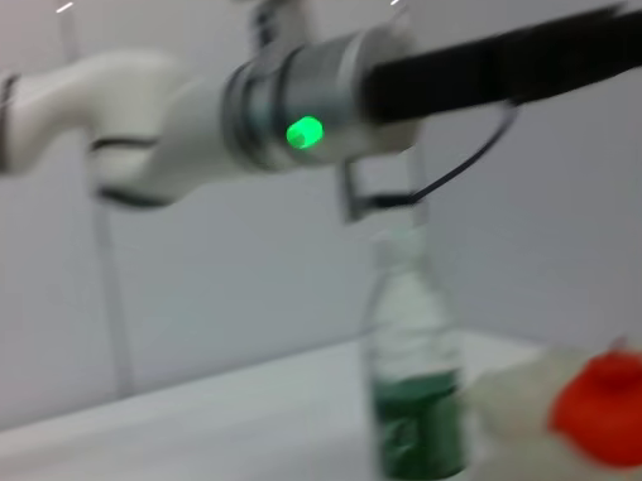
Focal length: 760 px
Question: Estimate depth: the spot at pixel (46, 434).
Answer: 30.9 inches

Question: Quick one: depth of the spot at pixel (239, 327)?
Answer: 36.7 inches

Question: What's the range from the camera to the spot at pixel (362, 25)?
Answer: 37.7 inches

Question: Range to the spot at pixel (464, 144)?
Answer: 35.6 inches

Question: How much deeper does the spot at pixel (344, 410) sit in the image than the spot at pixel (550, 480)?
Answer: 10.5 inches

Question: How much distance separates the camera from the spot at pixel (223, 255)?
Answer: 36.1 inches

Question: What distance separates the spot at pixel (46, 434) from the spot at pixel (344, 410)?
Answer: 12.4 inches

